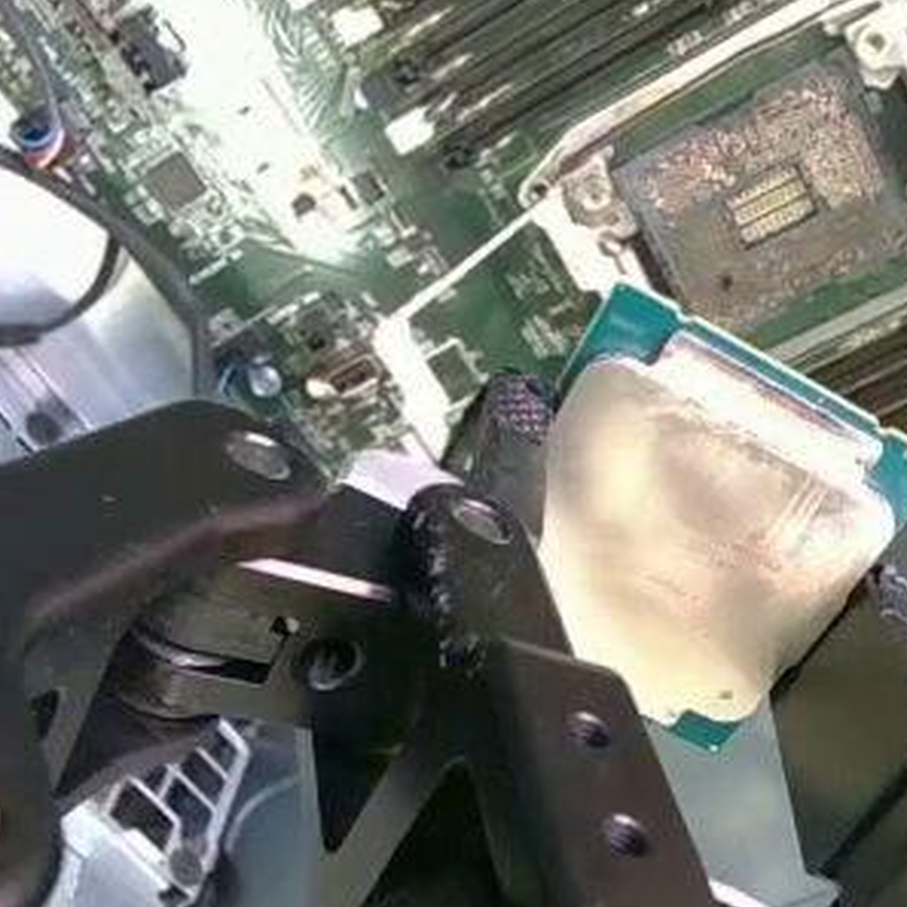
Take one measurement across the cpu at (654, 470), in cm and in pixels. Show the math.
Real size ≈ 4.4 cm
Edge pixels: (556, 389), (831, 618)
Size in pixels = √((831 − 556)² + (618 − 389)²) = 358 px
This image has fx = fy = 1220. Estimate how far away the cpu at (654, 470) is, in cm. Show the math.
Distance = focal length × real size / size in pixels = 1220 × 4.4 / 358 = 15.0 cm
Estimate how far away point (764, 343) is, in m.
0.305
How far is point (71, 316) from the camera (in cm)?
31.0
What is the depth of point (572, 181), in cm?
28.0
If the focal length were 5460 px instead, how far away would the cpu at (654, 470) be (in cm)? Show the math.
Distance = focal length × real size / size in pixels = 5460 × 4.4 / 358 = 67.1 cm
